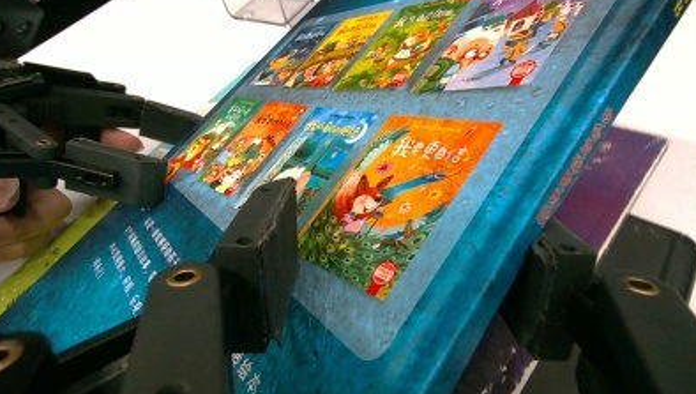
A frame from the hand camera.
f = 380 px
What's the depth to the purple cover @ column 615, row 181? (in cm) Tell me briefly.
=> From the lens, the purple cover @ column 615, row 181 is about 16.5 cm away.
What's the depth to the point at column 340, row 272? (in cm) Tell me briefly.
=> From the lens, the point at column 340, row 272 is about 9.3 cm away.
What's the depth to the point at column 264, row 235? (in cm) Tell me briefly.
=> From the lens, the point at column 264, row 235 is about 7.8 cm away.
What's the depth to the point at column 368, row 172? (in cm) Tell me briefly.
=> From the lens, the point at column 368, row 172 is about 11.4 cm away.
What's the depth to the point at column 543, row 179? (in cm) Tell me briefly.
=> From the lens, the point at column 543, row 179 is about 7.8 cm away.
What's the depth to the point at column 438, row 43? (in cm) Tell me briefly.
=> From the lens, the point at column 438, row 43 is about 14.8 cm away.
